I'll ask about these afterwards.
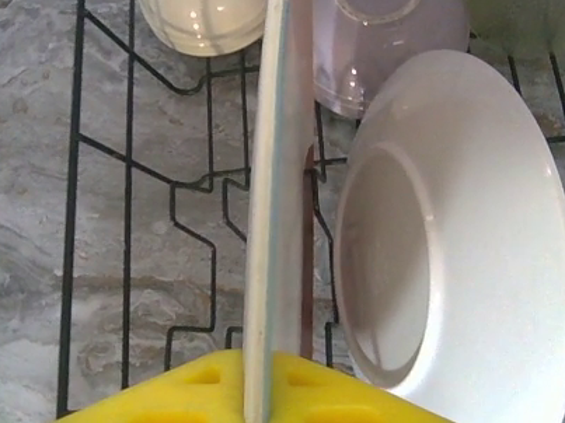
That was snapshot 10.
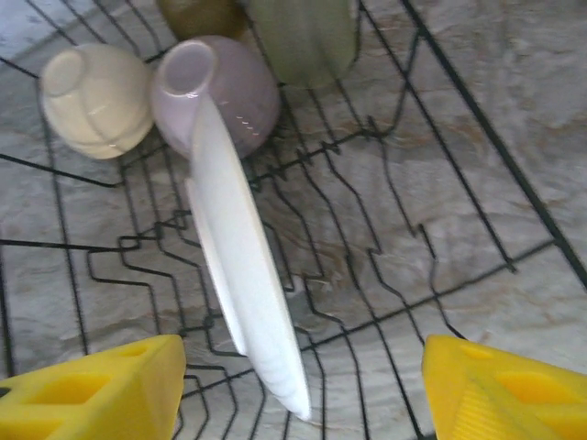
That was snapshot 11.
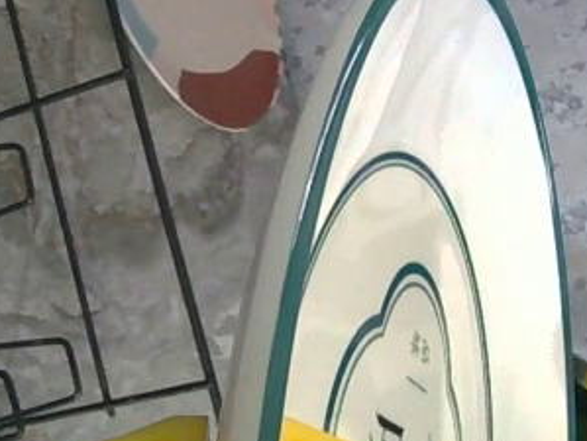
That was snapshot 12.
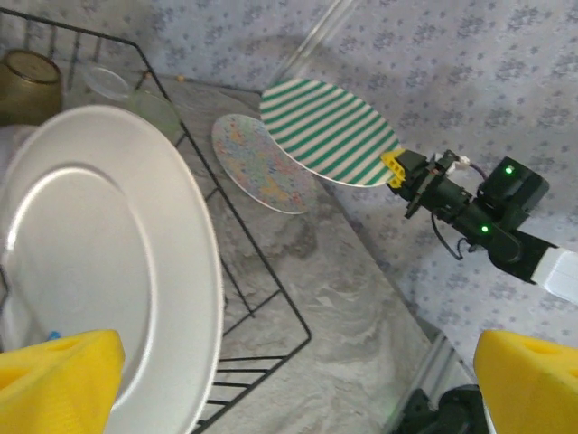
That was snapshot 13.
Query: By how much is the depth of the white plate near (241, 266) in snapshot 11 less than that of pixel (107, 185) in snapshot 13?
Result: 0.081 metres
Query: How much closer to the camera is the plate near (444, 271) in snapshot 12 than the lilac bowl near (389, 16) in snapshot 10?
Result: 0.131 metres
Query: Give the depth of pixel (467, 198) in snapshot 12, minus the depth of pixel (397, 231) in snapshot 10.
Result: -0.061 metres
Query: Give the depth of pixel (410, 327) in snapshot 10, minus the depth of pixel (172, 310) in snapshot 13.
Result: 0.031 metres
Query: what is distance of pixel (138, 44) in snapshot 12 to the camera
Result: 0.505 metres
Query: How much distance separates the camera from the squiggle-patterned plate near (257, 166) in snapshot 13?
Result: 0.697 metres
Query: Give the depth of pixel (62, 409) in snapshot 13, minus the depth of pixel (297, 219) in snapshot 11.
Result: -0.255 metres
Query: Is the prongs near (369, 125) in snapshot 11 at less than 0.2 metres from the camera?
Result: No
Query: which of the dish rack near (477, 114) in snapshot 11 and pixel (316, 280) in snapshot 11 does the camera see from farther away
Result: Pixel (316, 280) in snapshot 11
